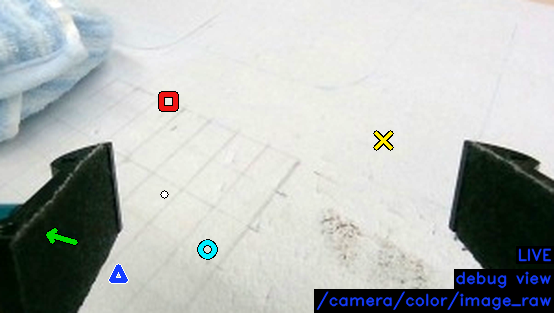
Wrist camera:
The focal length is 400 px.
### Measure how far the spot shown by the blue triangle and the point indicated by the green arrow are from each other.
About 103mm.

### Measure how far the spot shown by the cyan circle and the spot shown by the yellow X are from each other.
About 112mm.

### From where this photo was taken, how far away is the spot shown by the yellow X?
About 222mm.

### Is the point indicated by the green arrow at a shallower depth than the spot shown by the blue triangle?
Yes.

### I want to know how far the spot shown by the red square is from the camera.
About 239mm.

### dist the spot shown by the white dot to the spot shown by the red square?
About 71mm.

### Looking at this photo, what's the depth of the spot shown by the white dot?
About 191mm.

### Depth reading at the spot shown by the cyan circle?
About 171mm.

